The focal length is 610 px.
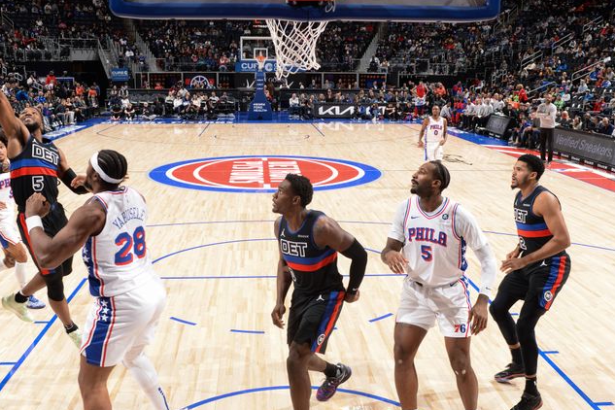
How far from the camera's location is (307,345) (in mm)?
3766

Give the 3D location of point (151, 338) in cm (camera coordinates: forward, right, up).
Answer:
(364, -93, -79)

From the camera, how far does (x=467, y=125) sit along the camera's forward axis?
23.7 metres

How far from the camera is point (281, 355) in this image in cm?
526

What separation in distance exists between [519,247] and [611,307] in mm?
2515

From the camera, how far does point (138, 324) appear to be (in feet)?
11.3

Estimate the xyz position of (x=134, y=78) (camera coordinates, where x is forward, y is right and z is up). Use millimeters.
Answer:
(31690, -8962, 6568)

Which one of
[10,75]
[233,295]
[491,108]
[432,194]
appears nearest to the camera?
[432,194]

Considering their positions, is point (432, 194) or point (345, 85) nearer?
point (432, 194)

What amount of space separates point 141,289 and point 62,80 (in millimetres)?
29966

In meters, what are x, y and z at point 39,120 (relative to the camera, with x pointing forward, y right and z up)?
(4.96, -2.18, 0.68)

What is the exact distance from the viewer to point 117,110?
1051 inches

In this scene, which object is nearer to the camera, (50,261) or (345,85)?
(50,261)

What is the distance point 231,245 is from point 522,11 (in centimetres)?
3099

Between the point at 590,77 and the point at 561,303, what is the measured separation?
19.5 m

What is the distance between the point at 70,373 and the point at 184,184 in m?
7.96

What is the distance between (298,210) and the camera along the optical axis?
151 inches

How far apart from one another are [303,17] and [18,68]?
27.8 meters

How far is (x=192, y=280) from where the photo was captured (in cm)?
707

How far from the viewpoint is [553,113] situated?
1496 cm

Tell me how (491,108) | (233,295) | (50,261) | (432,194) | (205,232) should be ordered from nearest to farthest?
1. (50,261)
2. (432,194)
3. (233,295)
4. (205,232)
5. (491,108)

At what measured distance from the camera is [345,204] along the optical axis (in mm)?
10892

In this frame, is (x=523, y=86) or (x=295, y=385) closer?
(x=295, y=385)
